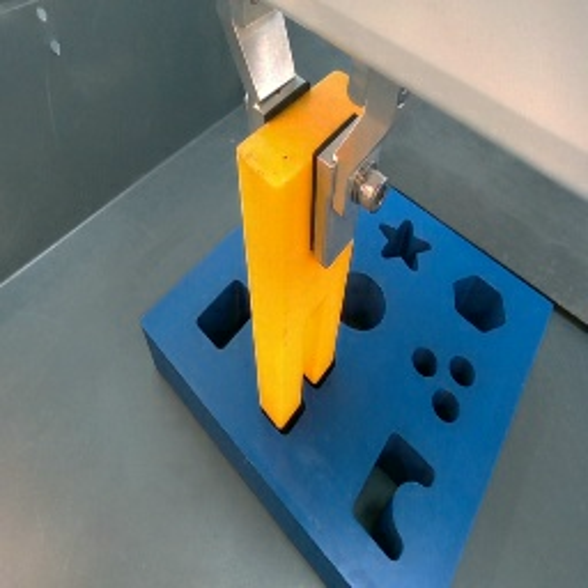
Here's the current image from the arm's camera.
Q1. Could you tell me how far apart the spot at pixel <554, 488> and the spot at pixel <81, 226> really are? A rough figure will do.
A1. About 456 mm.

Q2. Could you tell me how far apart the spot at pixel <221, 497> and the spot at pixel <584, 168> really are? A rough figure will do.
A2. About 248 mm.

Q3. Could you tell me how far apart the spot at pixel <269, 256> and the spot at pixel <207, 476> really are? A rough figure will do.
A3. About 174 mm.

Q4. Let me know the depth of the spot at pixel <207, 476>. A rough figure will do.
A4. About 259 mm.

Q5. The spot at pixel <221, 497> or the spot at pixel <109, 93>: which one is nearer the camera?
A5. The spot at pixel <221, 497>.

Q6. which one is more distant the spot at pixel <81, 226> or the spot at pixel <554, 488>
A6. The spot at pixel <81, 226>.

